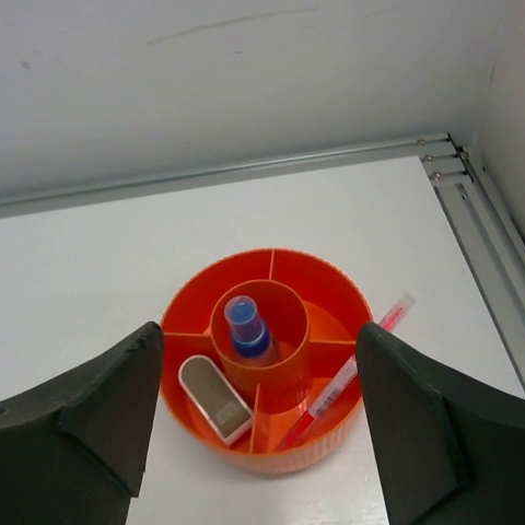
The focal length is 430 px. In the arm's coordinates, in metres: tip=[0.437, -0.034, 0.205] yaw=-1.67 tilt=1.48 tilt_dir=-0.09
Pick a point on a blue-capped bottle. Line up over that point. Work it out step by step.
Blue-capped bottle: pixel (252, 338)
Where the gripper would land: (297, 467)
Error right in the image ≈ -0.015 m
Error up in the image ≈ 0.039 m
Image right, in the arm's axes = (cos(yaw), sin(yaw)) = (cos(-1.67), sin(-1.67)) = (-0.099, -0.995)
Image up, in the arm's axes = (-sin(yaw), cos(yaw)) = (0.995, -0.099)
Move = error right * image right + error up * image up = -0.015 * (-0.099, -0.995) + 0.039 * (0.995, -0.099) = (0.040, 0.011) m
Goal = tip + move = (0.437, -0.034) + (0.040, 0.011) = (0.477, -0.023) m
Distance to move = sqrt(0.040^2 + 0.011^2) = 0.041 m
Lined up before moving (within 0.02 m)? 0.041 >= 0.02, so no
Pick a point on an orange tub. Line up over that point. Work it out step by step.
Orange tub: pixel (329, 300)
Where the gripper would land: (297, 467)
Error right in the image ≈ 0.034 m
Error up in the image ≈ 0.112 m
Image right, in the arm's axes = (cos(yaw), sin(yaw)) = (cos(-1.67), sin(-1.67)) = (-0.099, -0.995)
Image up, in the arm's axes = (-sin(yaw), cos(yaw)) = (0.995, -0.099)
Move = error right * image right + error up * image up = 0.034 * (-0.099, -0.995) + 0.112 * (0.995, -0.099) = (0.108, -0.045) m
Goal = tip + move = (0.437, -0.034) + (0.108, -0.045) = (0.545, -0.079) m
Distance to move = sqrt(0.108^2 + (-0.045)^2) = 0.117 m
Lined up before moving (within 0.02 m)? 0.117 >= 0.02, so no
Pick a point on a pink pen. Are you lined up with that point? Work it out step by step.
Pink pen: pixel (346, 374)
Where the gripper would land: (297, 467)
Error right in the image ≈ 0.038 m
Error up in the image ≈ 0.036 m
Image right, in the arm's axes = (cos(yaw), sin(yaw)) = (cos(-1.67), sin(-1.67)) = (-0.099, -0.995)
Image up, in the arm's axes = (-sin(yaw), cos(yaw)) = (0.995, -0.099)
Move = error right * image right + error up * image up = 0.038 * (-0.099, -0.995) + 0.036 * (0.995, -0.099) = (0.032, -0.041) m
Goal = tip + move = (0.437, -0.034) + (0.032, -0.041) = (0.469, -0.075) m
Distance to move = sqrt(0.032^2 + (-0.041)^2) = 0.052 m
Lined up (within 0.02 m)? 0.052 >= 0.02, so no
